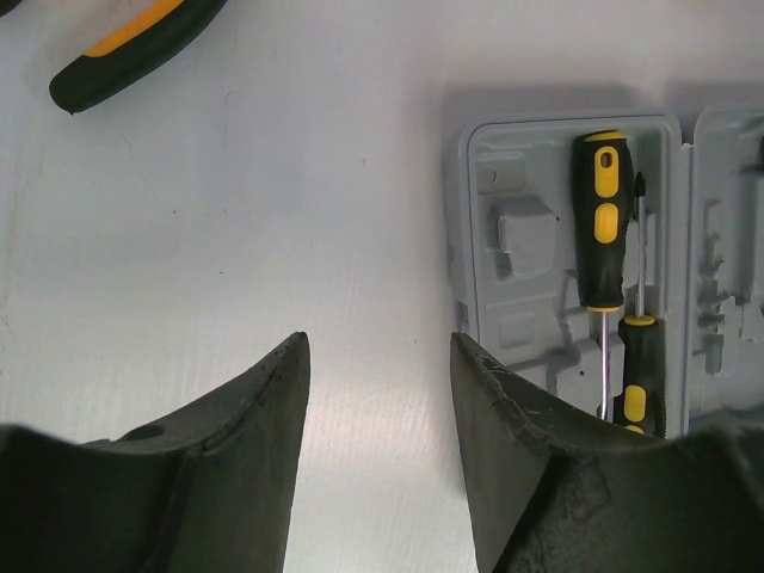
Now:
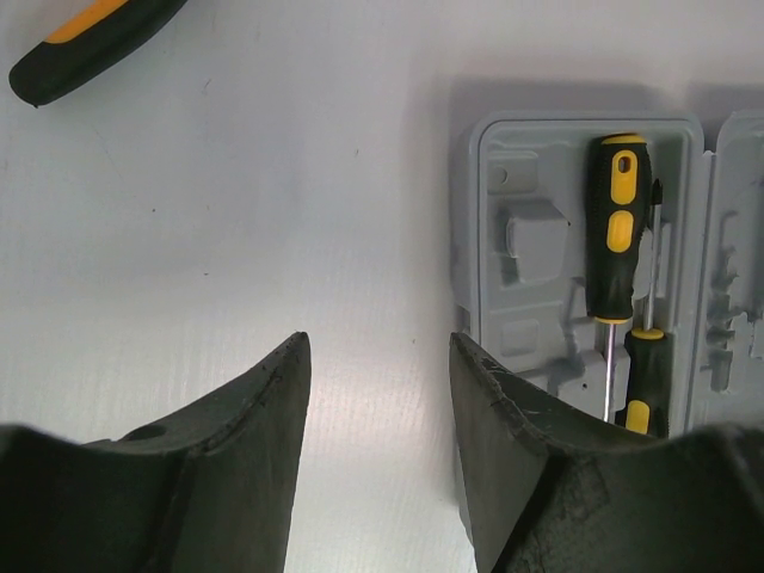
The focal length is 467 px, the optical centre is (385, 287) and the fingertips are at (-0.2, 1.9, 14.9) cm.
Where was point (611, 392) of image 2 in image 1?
[608, 378]
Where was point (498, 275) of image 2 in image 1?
[493, 270]
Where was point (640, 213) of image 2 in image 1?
[624, 205]
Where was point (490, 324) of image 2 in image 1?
[487, 317]
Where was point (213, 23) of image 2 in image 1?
[235, 42]
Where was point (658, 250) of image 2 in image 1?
[644, 239]
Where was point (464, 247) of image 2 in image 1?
[459, 245]
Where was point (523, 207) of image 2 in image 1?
[513, 204]
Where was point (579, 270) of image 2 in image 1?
[570, 262]
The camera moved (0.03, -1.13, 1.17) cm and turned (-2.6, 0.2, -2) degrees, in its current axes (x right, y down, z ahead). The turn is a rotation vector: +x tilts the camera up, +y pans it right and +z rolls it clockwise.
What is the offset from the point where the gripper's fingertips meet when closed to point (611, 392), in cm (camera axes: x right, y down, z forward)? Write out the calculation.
Match in image 1: (608, 378)
Lens distortion: small
Without the rotation = (608, 378) rotated by (2.6, -0.2, 2) degrees = (601, 364)
Shift in y = 364 - 392 = -28 px
Pixels from centre = 364 - 287 = 77 px
Depth = (focal length * move down - pixels from centre * move ahead) / shift = (467 * (-1.13) - 77 * 1.17) / (-28) = (-527.71 - 90.09) / (-28) = -617.8 / (-28) = 22.1 cm
Right of the camera = (x - centre x) * depth / focal length = (611 - 385) * 22.1 / 467 = 10.7 cm
Down from the camera = (y - centre y) * depth / focal length = (392 - 287) * 22.1 / 467 = 5.0 cm
Offset = (right, down, depth) - fingertips = (10.7, 5.0, 22.1) - (-0.2, 1.9, 14.9) = (10.9, 3.1, 7.2) cm
Between the fingers? no
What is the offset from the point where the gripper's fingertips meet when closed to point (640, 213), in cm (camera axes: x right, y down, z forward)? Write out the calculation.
Match in image 1: (624, 205)
Lens distortion: small
Without the rotation = (624, 205) rotated by (2.6, -0.2, 2) degrees = (627, 192)
Shift in y = 192 - 213 = -21 px
Pixels from centre = 192 - 287 = -95 px
Depth = (focal length * move down - pixels from centre * move ahead) / shift = (467 * (-1.13) - (-95) * 1.17) / (-21) = (-527.71 - (-111.15)) / (-21) = -416.56 / (-21) = 19.8 cm
Right of the camera = (x - centre x) * depth / focal length = (640 - 385) * 19.8 / 467 = 10.8 cm
Down from the camera = (y - centre y) * depth / focal length = (213 - 287) * 19.8 / 467 = -3.1 cm
Offset = (right, down, depth) - fingertips = (10.8, -3.1, 19.8) - (-0.2, 1.9, 14.9) = (11.0, -5.0, 4.9) cm
Between the fingers? no
